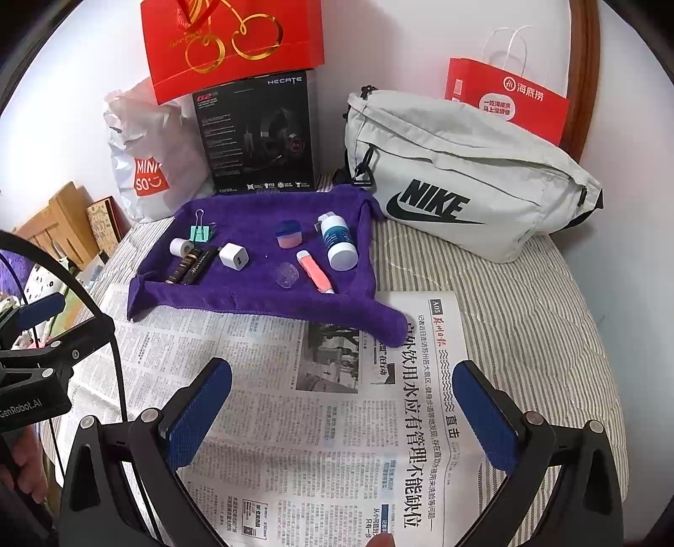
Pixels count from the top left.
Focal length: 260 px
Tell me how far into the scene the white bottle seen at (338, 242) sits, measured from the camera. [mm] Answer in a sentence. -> It's 310mm away.
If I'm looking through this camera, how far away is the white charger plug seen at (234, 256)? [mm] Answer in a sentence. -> Its depth is about 312mm.
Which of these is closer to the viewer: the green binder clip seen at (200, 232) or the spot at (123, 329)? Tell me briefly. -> The spot at (123, 329).
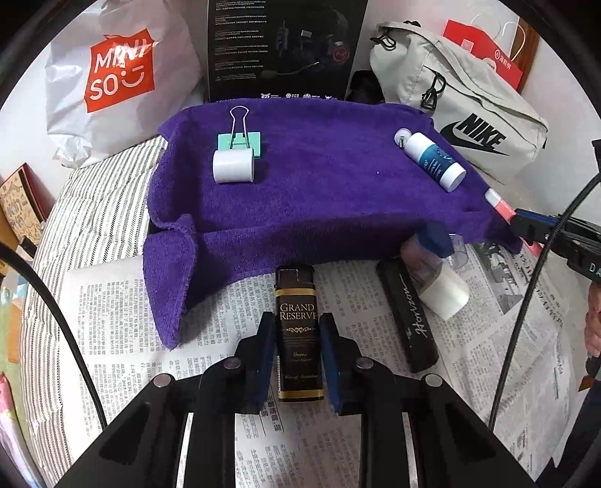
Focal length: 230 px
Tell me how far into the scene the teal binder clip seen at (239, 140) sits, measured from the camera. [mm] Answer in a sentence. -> It's 192mm away.
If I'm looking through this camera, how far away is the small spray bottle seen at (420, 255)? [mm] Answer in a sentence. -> Its depth is about 139mm.
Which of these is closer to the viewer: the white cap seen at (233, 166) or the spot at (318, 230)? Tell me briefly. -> The spot at (318, 230).
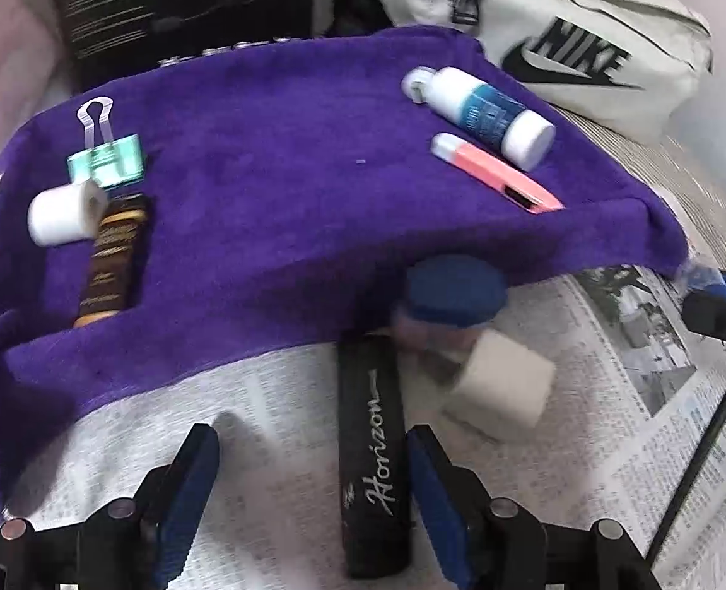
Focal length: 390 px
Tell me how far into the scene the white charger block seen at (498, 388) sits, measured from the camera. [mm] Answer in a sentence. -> It's 106mm away.
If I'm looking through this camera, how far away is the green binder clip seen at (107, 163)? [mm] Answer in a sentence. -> Its depth is about 167mm.
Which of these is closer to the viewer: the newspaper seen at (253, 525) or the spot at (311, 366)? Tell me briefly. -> The newspaper seen at (253, 525).
